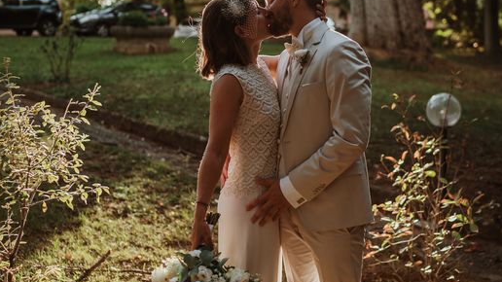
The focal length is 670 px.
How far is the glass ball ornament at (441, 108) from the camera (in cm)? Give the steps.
Opposite edges: (425, 110), (461, 110)
Real size: about 28.1 cm
Size in pixels = 461 - 425 = 36 px
Depth = focal length * real size / size in pixels = 670 * 28.1 / 36 = 523.0 cm
